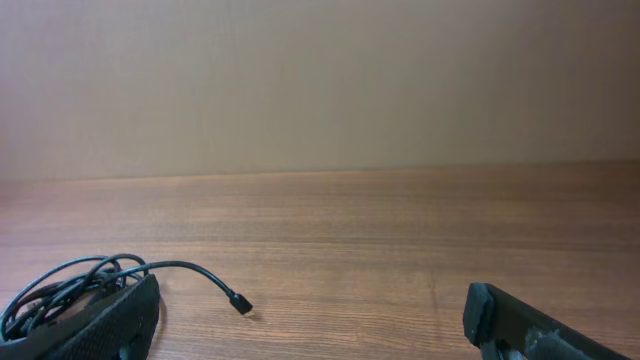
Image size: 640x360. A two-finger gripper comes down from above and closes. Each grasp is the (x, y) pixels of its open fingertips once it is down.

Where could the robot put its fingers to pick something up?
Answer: [[202, 291], [223, 275]]

